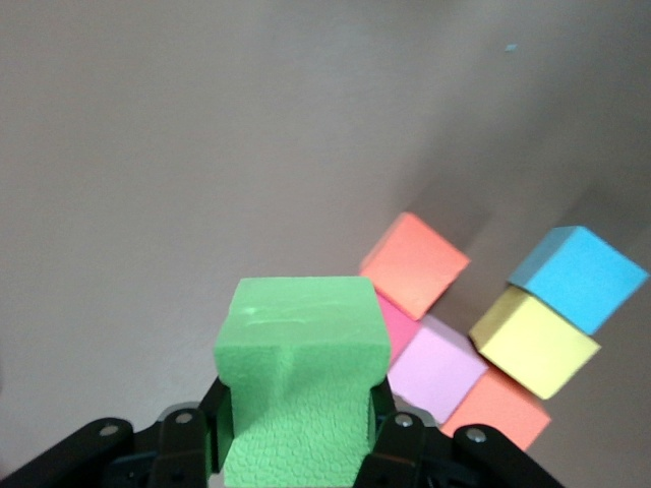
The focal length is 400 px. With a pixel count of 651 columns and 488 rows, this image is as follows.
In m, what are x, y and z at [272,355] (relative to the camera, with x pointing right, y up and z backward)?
(-0.020, -0.037, -0.136)

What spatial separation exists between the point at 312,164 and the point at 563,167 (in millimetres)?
218

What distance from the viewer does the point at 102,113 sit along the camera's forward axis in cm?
37.2

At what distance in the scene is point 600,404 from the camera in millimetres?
358

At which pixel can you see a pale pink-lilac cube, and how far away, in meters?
(437,367), 0.305 meters

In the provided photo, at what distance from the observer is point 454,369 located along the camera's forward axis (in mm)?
304

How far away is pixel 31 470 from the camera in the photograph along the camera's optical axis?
9.2 cm

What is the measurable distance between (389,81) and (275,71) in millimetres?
102

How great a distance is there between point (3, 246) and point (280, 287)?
14.93 inches

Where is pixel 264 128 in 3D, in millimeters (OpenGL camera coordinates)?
(-58, 109, -359)

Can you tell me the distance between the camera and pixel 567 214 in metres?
0.343

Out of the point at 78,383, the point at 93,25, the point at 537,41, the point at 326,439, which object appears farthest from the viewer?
the point at 78,383

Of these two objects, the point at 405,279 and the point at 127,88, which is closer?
the point at 405,279

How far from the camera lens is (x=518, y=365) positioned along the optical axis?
303 mm

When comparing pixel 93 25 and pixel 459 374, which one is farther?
pixel 93 25

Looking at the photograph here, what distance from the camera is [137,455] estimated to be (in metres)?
0.105

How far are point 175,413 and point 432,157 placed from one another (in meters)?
0.299

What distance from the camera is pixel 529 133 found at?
338 mm
